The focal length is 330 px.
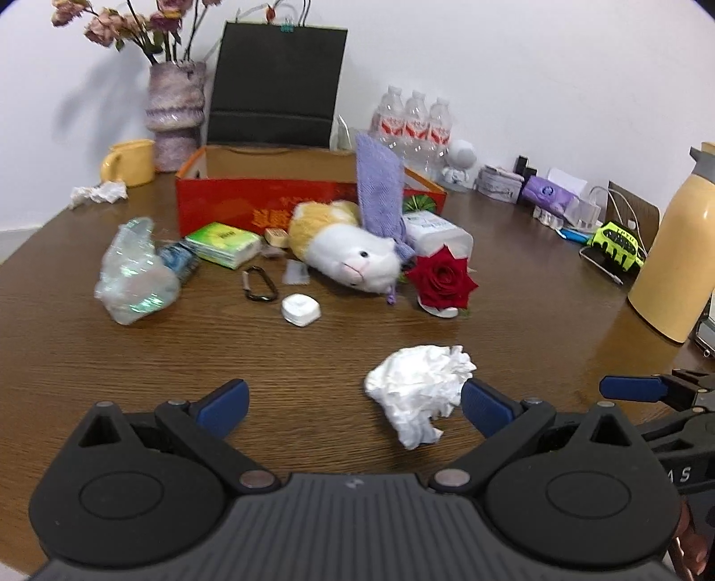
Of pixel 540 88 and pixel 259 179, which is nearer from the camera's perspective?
pixel 259 179

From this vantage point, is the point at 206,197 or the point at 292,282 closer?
the point at 292,282

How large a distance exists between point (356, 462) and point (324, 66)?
670mm

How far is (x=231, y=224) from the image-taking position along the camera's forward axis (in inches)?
13.88

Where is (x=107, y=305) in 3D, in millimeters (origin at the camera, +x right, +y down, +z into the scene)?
(-185, 4, 198)

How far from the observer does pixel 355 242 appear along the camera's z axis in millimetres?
283

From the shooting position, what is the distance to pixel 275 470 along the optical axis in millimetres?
154

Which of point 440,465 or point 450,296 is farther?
point 450,296

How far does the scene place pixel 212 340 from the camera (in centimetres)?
22.4

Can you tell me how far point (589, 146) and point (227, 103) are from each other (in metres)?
1.114

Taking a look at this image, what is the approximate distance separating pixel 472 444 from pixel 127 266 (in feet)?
0.851

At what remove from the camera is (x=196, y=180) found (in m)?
0.309

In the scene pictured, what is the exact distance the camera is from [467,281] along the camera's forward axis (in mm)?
292

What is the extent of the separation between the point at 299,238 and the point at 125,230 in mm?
158

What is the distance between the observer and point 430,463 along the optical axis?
171 mm

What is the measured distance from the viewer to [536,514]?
44mm

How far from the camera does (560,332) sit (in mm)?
310

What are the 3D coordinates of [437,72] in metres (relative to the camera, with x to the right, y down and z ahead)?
(0.204, -0.571, 0.680)

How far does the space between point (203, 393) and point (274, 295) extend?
114 millimetres

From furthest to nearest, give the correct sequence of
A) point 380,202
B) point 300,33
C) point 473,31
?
1. point 473,31
2. point 300,33
3. point 380,202

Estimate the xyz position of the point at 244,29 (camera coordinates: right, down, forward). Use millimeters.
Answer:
(-221, -534, 469)

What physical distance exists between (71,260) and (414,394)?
1.245 ft

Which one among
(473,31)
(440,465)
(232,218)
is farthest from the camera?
(473,31)
